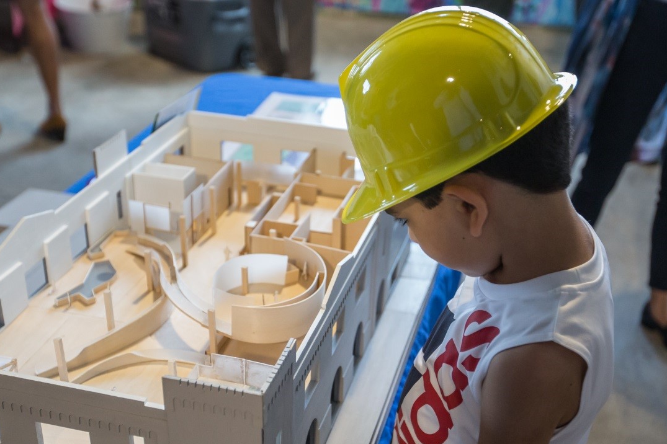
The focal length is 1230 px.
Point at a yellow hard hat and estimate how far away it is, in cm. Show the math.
Position in the image: (440, 100)
Endpoints: (342, 212), (530, 43)
Apparent size = sqrt((530 - 342)^2 + (212 - 43)^2) = 253 px
Physical size ≈ 25.8 cm
Depth = focal length * physical size / apparent size = 1230 * 25.8 / 253 = 125.4 cm
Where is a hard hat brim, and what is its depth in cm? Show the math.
Position in the image: (439, 175)
Endpoints: (343, 222), (574, 88)
Apparent size = sqrt((574 - 343)^2 + (222 - 88)^2) = 267 px
Physical size ≈ 28.0 cm
Depth = focal length * physical size / apparent size = 1230 * 28.0 / 267 = 129.0 cm
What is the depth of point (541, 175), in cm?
124.8
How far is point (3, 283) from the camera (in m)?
1.73
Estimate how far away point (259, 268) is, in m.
1.87
